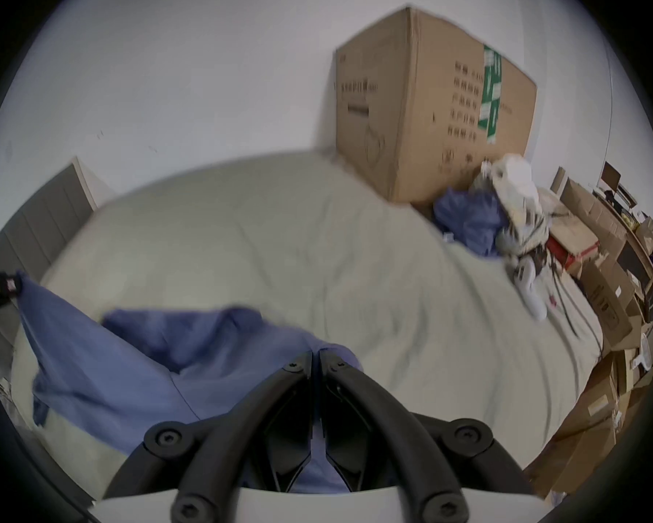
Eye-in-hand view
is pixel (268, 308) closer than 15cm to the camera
nope
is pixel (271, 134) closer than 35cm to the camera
nope
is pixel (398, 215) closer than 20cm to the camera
nope
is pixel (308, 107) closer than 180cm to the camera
yep
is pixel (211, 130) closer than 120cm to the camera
yep
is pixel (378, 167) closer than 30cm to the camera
nope
